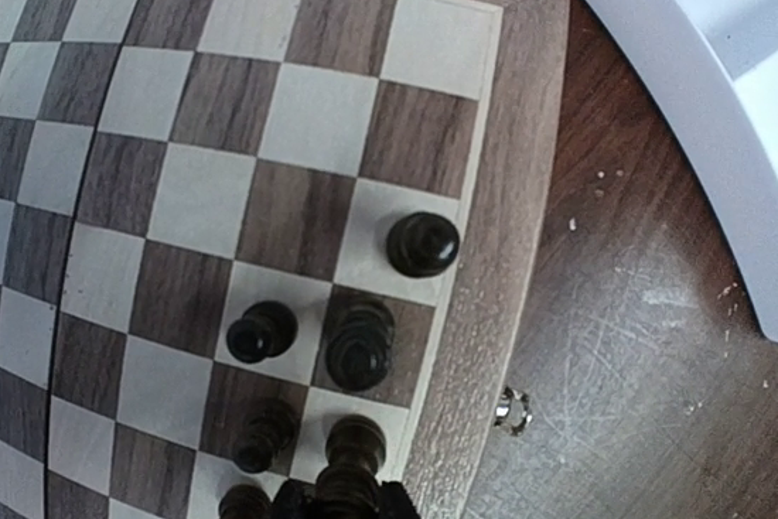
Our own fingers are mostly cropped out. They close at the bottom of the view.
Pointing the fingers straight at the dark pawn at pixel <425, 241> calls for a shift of 1.5 centimetres right and 5.2 centimetres up.
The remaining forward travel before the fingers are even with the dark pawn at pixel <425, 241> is 2.2 centimetres.
